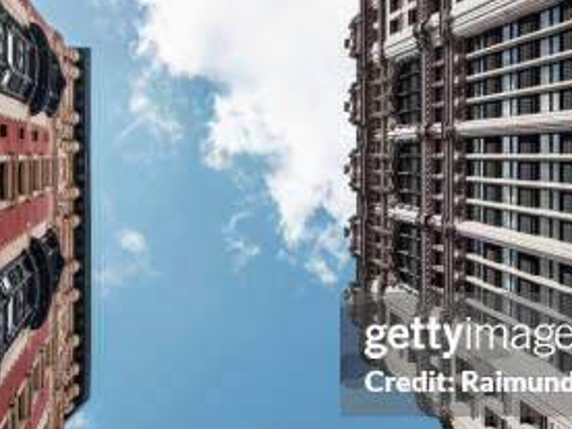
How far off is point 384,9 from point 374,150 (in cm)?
1216

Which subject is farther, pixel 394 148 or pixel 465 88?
pixel 394 148

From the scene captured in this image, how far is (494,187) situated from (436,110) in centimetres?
893

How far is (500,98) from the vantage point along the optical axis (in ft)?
121

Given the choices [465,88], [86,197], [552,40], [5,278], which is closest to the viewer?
[5,278]

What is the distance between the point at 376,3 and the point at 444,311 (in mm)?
27821

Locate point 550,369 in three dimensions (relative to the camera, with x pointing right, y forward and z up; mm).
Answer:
(13048, 32173, -7766)

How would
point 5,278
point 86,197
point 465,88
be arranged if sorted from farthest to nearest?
1. point 86,197
2. point 465,88
3. point 5,278

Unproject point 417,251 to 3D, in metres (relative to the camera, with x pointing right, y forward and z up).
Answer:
(9.82, 48.00, -2.83)

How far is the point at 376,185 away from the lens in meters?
56.3

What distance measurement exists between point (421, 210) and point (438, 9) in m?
14.1

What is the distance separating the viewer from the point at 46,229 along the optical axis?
126 ft

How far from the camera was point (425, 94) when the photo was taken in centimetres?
4511

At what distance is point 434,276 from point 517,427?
505 inches

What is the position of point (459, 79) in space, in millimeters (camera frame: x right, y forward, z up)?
(11106, 41348, 8818)

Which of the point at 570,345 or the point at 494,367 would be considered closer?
the point at 570,345

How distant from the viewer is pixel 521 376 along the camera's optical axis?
34.0 meters

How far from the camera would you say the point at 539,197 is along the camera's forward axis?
110 ft

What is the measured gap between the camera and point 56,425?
43003mm

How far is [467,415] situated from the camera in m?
40.5

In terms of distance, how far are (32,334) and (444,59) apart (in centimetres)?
3213

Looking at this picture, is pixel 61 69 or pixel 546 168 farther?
pixel 61 69

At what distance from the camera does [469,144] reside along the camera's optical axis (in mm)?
40972
